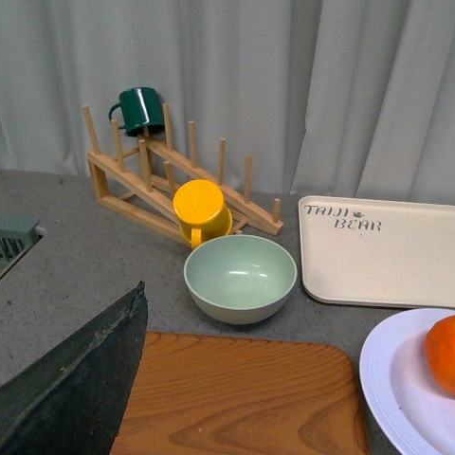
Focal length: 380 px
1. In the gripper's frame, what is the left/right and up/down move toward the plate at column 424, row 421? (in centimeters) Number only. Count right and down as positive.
(14.2, 27.3)
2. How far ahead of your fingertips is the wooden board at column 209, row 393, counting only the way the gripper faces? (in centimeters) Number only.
16.2
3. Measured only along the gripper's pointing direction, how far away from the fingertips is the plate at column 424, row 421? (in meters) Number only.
0.144
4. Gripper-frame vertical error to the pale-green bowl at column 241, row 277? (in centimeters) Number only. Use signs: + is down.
24.4
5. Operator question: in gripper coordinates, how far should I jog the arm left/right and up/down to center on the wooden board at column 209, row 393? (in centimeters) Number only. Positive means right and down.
(-6.7, 25.4)
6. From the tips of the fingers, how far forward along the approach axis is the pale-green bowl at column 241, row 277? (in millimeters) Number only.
339
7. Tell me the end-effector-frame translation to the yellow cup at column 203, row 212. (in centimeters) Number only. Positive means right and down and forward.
(-9.2, 15.7, 36.1)
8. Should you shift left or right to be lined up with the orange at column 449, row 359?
right
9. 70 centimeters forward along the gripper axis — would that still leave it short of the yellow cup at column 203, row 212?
no
